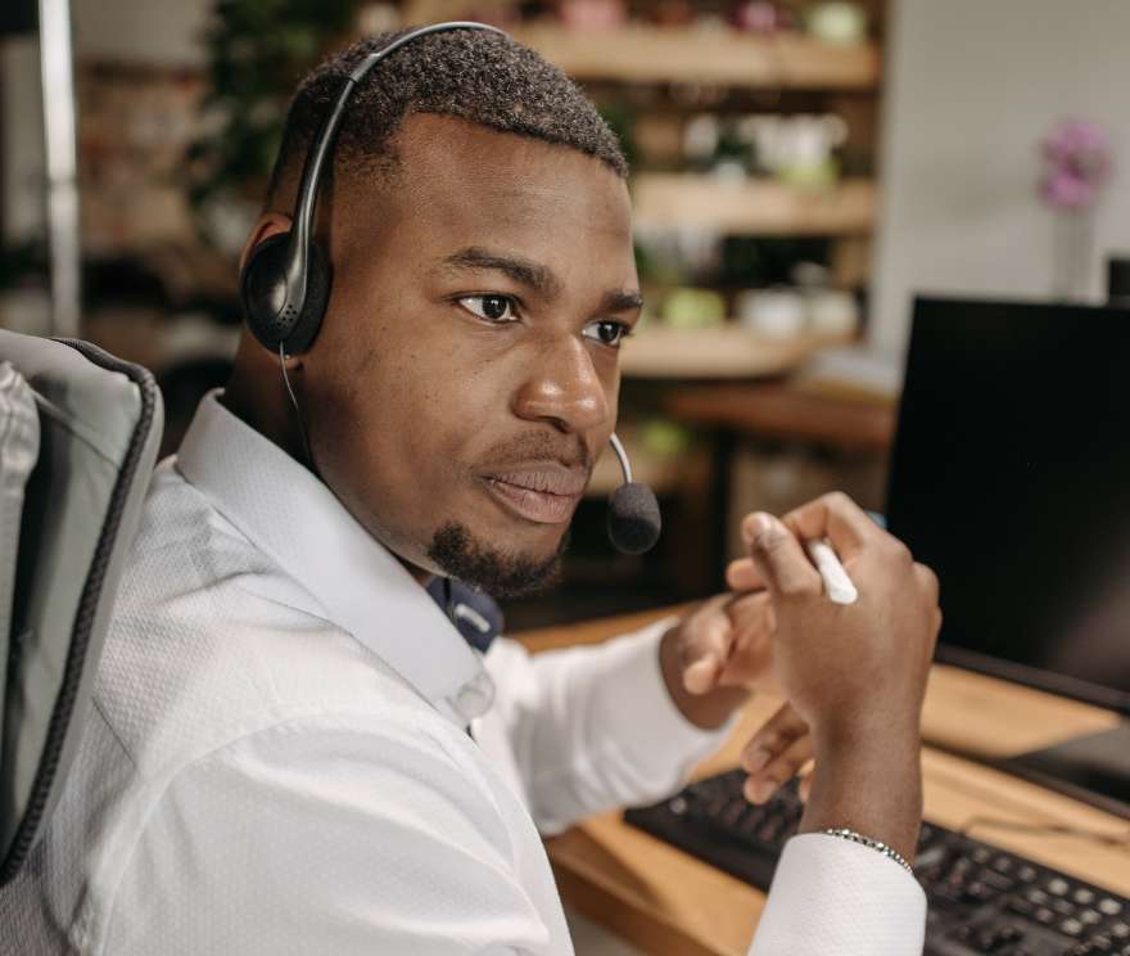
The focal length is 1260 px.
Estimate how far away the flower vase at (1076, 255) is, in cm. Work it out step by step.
Edges: (1074, 209), (1072, 301)
True size ≈ 25.6 cm
Size in the image = sqrt((1074 - 1072)^2 + (301 - 209)^2) = 92 px
Depth = focal length * true size / size in the image = 1260 * 25.6 / 92 = 350.6 cm
